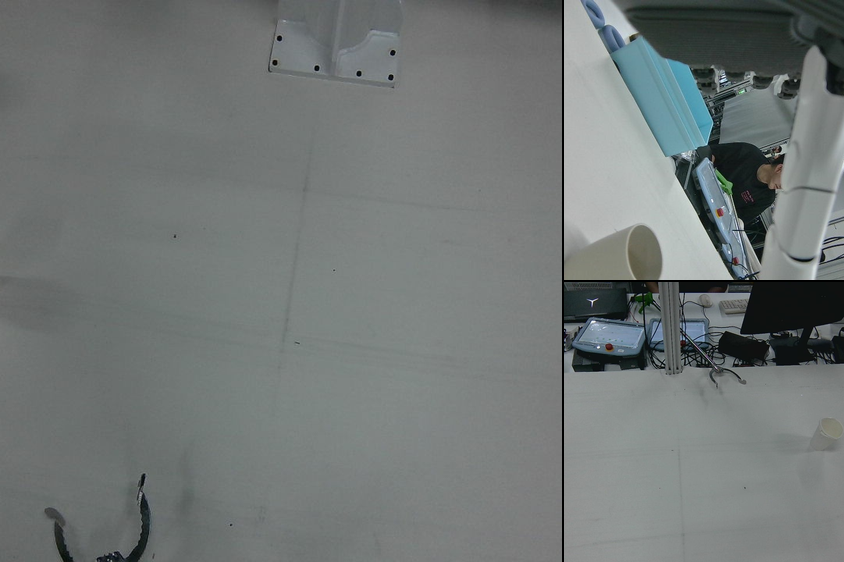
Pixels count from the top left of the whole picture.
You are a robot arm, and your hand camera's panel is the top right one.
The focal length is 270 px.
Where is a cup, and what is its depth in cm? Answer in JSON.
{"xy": [618, 256], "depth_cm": 30.1}
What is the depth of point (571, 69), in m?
0.489
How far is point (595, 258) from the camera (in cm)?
31.5
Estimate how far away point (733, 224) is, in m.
1.153
